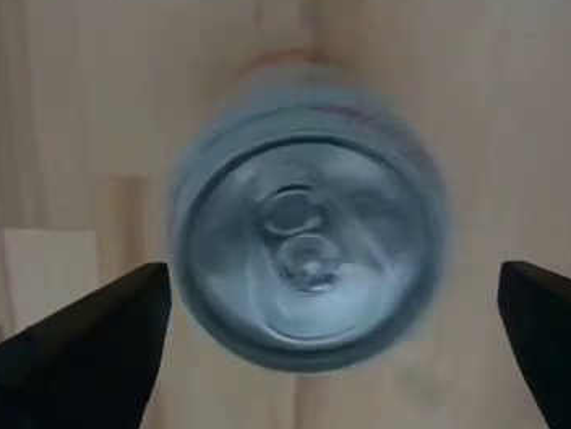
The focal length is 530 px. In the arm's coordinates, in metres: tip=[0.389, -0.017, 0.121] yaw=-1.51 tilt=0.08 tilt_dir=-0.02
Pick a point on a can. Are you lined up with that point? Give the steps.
Can: pixel (307, 223)
Spot straight below the gripper: (329, 289)
Offset right in the image ~ -0.005 m
Offset up in the image ~ 0.015 m
Image right, in the arm's axes = (cos(yaw), sin(yaw)) = (cos(-1.51), sin(-1.51)) = (0.061, -0.998)
Image up, in the arm's axes = (-sin(yaw), cos(yaw)) = (0.998, 0.061)
Move = offset right * image right + offset up * image up = -0.005 * (0.061, -0.998) + 0.015 * (0.998, 0.061) = (0.015, 0.006) m
Target = tip + move = (0.389, -0.017) + (0.015, 0.006) = (0.404, -0.011) m
Distance to move = sqrt(0.015**2 + 0.006**2) = 0.016 m
Lined up (within 0.02 m)? 0.016 < 0.02, so yes
